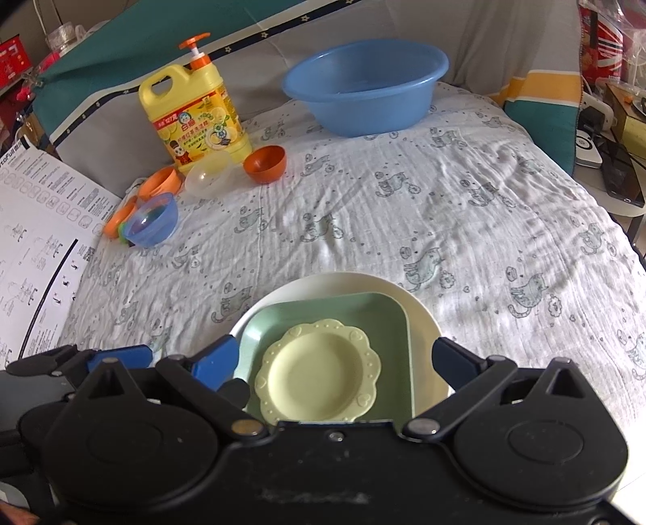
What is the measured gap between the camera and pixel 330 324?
24.0 centimetres

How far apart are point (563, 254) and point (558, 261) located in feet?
0.04

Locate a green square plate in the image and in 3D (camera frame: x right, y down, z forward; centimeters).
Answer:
(324, 310), at (-0.9, 3.7, 25.1)

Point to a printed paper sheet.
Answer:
(36, 242)

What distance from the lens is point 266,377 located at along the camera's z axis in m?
0.22

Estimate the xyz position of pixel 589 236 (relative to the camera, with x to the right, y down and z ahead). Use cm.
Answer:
(26.5, -3.1, 22.7)

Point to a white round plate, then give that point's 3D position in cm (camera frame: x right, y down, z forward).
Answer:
[419, 314], at (6.3, 3.6, 21.5)

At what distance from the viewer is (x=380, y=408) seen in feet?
0.61

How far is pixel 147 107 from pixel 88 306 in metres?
0.36

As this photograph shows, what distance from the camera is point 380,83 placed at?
0.52 m

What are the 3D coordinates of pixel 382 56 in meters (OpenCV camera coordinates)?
(0.091, -0.404, 0.472)

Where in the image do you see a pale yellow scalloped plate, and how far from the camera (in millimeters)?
[319,372], 221 millimeters

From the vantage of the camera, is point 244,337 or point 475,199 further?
point 475,199

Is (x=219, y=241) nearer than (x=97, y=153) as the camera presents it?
Yes

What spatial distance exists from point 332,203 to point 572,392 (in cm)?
32.7

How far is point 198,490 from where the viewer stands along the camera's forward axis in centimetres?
3.6

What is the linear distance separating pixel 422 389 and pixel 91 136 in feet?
2.99

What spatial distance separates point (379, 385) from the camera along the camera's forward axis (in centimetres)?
19.8

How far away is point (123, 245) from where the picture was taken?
0.46 m

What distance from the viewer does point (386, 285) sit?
0.788ft

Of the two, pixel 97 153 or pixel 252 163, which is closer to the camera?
pixel 252 163
